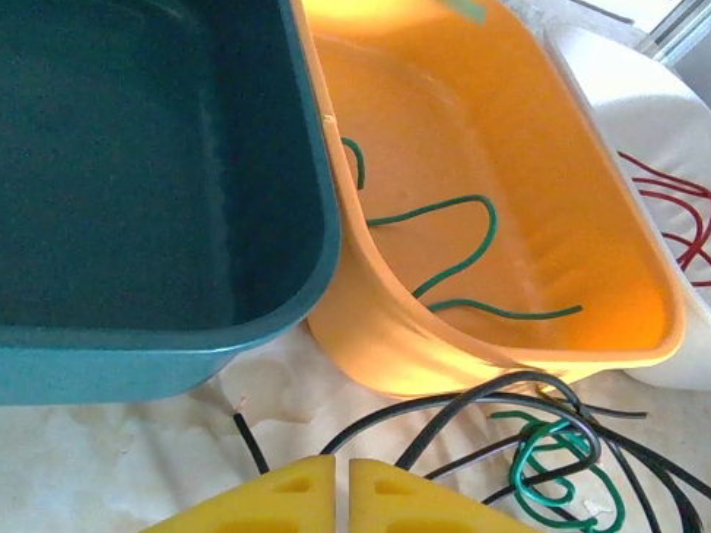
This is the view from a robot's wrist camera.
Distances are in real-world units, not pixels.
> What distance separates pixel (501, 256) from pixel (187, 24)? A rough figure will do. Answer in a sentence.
The actual distance between pixel (501, 256) and pixel (187, 24) is close to 20 cm.
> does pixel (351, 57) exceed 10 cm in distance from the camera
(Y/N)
Y
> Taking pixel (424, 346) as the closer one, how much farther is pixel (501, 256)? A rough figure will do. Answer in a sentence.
The camera's distance to pixel (501, 256) is greater than its distance to pixel (424, 346) by 13 cm.
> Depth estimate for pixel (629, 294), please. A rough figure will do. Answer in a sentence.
The estimated depth of pixel (629, 294) from the camera is 26 cm.
